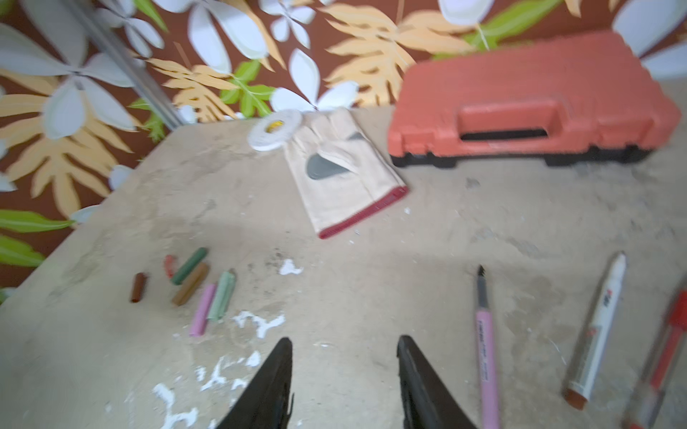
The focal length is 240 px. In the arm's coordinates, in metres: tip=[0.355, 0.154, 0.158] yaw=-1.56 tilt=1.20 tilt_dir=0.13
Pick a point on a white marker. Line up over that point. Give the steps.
White marker: pixel (598, 326)
Where the gripper would land: (392, 398)
Gap right in the picture ≈ 0.161 m
Gap up in the picture ≈ 0.037 m
Picture right, in the arm's axes = (cos(yaw), sin(yaw)) = (cos(-1.56), sin(-1.56)) = (0.011, -1.000)
Picture up, in the arm's axes = (-sin(yaw), cos(yaw)) = (1.000, 0.011)
Move = gap right × picture right + gap up × picture up = 0.161 × (0.011, -1.000) + 0.037 × (1.000, 0.011) = (0.039, -0.161) m
Goal = tip + move = (0.355, 0.154) + (0.039, -0.161) = (0.394, -0.007) m
Distance to move = √(0.039² + (-0.161)²) = 0.166 m
Lined up to begin with (within 0.02 m)? 0.166 ≥ 0.02, so no
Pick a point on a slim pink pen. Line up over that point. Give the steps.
Slim pink pen: pixel (487, 356)
Where the gripper would land: (392, 398)
Gap right in the picture ≈ 0.080 m
Gap up in the picture ≈ 0.024 m
Picture right, in the arm's axes = (cos(yaw), sin(yaw)) = (cos(-1.56), sin(-1.56)) = (0.011, -1.000)
Picture up, in the arm's axes = (-sin(yaw), cos(yaw)) = (1.000, 0.011)
Move = gap right × picture right + gap up × picture up = 0.080 × (0.011, -1.000) + 0.024 × (1.000, 0.011) = (0.025, -0.080) m
Goal = tip + move = (0.355, 0.154) + (0.025, -0.080) = (0.380, 0.074) m
Distance to move = √(0.025² + (-0.080)²) = 0.084 m
Lined up to begin with (within 0.02 m)? 0.084 ≥ 0.02, so no
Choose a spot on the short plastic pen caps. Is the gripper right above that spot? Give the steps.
Short plastic pen caps: pixel (190, 284)
Where the gripper would land: (392, 398)
Gap right in the picture ≈ -0.254 m
Gap up in the picture ≈ 0.118 m
Picture right, in the arm's axes = (cos(yaw), sin(yaw)) = (cos(-1.56), sin(-1.56)) = (0.011, -1.000)
Picture up, in the arm's axes = (-sin(yaw), cos(yaw)) = (1.000, 0.011)
Move = gap right × picture right + gap up × picture up = -0.254 × (0.011, -1.000) + 0.118 × (1.000, 0.011) = (0.115, 0.255) m
Goal = tip + move = (0.355, 0.154) + (0.115, 0.255) = (0.470, 0.409) m
Distance to move = √(0.115² + 0.255²) = 0.280 m
Lined up (within 0.02 m)? 0.280 ≥ 0.02, so no
